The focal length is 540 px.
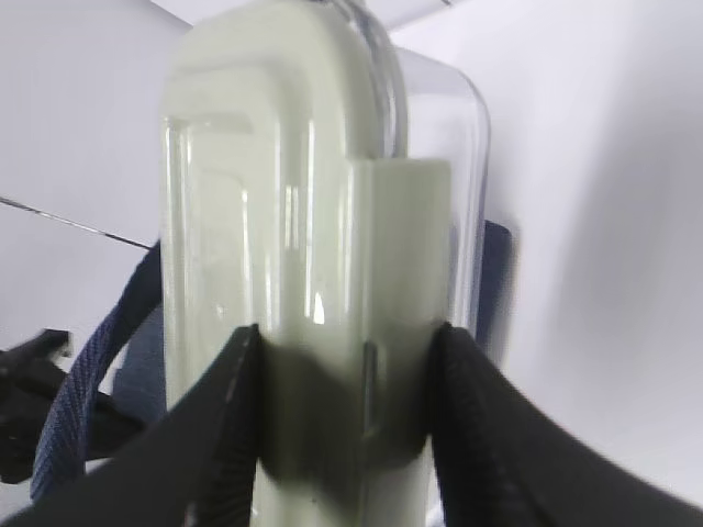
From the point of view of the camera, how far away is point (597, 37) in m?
0.361

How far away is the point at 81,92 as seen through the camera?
2.316 feet

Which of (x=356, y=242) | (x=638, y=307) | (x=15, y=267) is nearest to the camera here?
(x=356, y=242)

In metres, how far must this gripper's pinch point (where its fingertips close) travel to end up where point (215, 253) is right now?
0.041

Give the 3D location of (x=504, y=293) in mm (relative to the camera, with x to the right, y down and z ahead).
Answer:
(99, 33, 355)

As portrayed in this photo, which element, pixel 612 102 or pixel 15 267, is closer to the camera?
pixel 612 102

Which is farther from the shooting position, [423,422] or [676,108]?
[676,108]

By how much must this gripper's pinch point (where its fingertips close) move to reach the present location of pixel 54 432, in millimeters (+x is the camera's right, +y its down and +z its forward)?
(-109, 44, 80)

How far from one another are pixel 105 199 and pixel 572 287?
2.089 ft

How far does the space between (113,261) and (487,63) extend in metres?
0.572

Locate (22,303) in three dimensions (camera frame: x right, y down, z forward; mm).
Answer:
(-434, 79, 711)

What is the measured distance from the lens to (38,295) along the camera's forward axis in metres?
0.719

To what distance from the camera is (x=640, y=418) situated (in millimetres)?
265

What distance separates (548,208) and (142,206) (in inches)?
23.50

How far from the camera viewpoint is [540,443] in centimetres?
7.3

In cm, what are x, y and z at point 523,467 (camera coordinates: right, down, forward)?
(2.1, 2.8, 6.7)

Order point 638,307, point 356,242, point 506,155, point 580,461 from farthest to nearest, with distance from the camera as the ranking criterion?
point 506,155
point 638,307
point 356,242
point 580,461

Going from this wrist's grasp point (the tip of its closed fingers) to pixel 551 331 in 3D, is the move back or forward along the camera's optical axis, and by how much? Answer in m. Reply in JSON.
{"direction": "forward", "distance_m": 0.198}

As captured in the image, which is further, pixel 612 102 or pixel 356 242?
pixel 612 102

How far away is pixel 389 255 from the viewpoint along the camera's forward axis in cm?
9.5

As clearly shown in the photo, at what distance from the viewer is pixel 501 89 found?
1.378ft

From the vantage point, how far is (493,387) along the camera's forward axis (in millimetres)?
89

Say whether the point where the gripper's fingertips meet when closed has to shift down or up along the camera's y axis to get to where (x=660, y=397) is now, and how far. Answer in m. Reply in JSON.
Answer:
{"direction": "down", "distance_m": 0.049}

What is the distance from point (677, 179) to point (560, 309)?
93 mm

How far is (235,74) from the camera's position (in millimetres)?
118

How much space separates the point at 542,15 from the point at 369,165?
381 millimetres

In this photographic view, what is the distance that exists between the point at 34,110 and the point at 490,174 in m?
0.589
